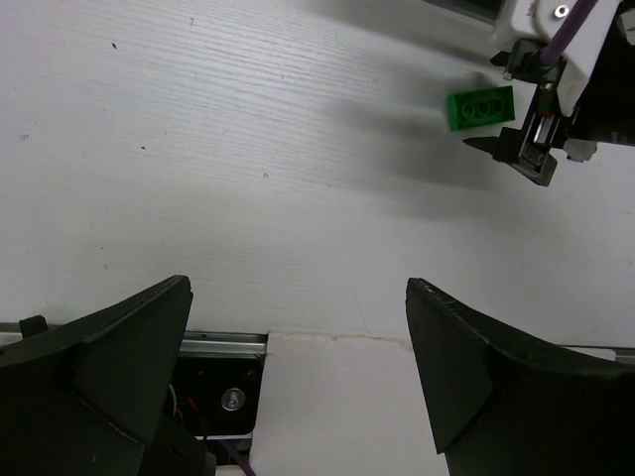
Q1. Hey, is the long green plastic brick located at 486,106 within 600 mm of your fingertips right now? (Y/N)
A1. Y

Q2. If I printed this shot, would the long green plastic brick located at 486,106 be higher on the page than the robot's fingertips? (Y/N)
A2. Y

